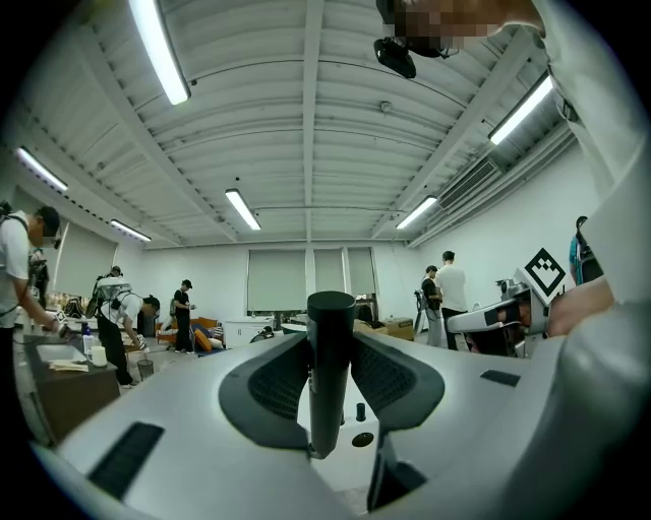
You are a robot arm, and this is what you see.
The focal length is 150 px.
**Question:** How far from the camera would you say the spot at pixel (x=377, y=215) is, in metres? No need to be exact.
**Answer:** 3.2

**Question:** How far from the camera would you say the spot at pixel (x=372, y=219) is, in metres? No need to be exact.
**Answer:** 3.3

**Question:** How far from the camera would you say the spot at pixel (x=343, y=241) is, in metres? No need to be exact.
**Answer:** 4.0

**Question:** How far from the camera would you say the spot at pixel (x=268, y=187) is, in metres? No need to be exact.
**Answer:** 2.1

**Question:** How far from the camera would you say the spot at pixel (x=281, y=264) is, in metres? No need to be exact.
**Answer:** 3.8

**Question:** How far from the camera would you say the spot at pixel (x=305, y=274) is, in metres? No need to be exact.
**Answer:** 3.8

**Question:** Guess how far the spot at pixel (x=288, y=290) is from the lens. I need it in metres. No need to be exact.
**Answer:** 3.7

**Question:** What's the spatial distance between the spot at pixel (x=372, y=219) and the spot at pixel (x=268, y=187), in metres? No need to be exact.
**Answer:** 2.3

